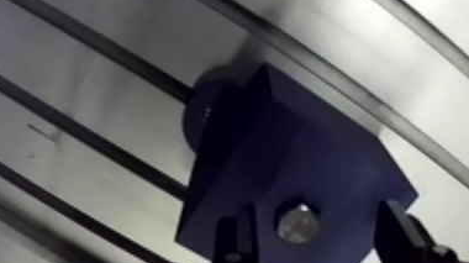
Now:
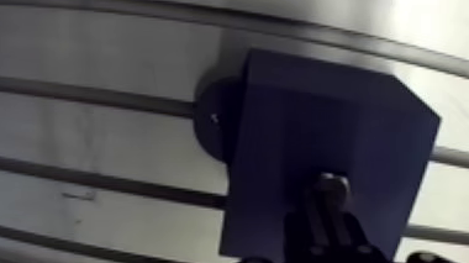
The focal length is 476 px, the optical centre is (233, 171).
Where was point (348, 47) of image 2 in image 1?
[348, 96]
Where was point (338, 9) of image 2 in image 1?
[355, 58]
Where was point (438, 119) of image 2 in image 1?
[415, 194]
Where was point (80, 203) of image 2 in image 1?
[42, 139]
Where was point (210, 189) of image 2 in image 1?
[172, 174]
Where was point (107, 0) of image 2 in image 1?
out of view
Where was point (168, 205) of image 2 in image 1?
[126, 173]
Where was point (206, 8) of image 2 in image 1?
[242, 8]
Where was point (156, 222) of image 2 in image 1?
[107, 184]
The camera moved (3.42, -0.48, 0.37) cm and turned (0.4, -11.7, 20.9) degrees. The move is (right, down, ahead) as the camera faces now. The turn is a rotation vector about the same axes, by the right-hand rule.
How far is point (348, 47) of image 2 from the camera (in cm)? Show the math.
Same point in image 1: (348, 96)
Lens distortion: too large to triangulate
Depth ≈ 22.9 cm
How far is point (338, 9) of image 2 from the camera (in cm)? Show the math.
Same point in image 1: (355, 58)
Lens distortion: too large to triangulate
Depth ≈ 21.7 cm
